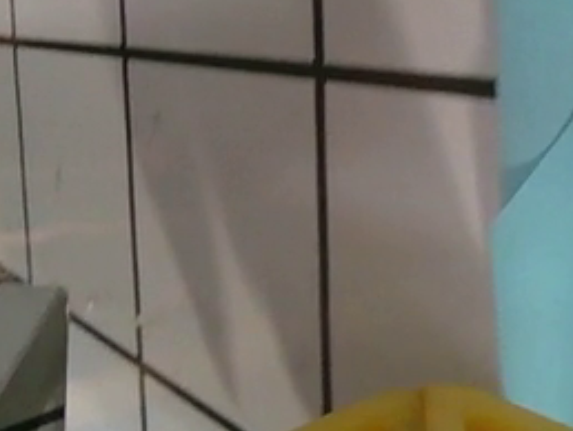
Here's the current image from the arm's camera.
Straight-line distance, the point at column 245, row 69 to the point at column 527, row 212? Give it in cm.
Answer: It's about 9.2 centimeters.
The point at column 278, row 69 or the point at column 527, row 212, farther from camera?
Answer: The point at column 278, row 69.
What's the distance from my viewpoint to the point at column 127, row 109? Give it in cm.
Answer: 27.6 centimeters.
Please give distance of the point at column 547, row 134 from the point at column 127, row 109. Give it in cm.
Answer: 16.4 centimeters
Distance to the point at column 36, row 256 exceeds distance to the point at column 245, row 69 by how much? Give it in cm.
Answer: Roughly 14.9 centimeters.
The point at column 547, row 134 or the point at column 318, row 385: which one is nearer the camera?
Answer: The point at column 547, row 134 is nearer.
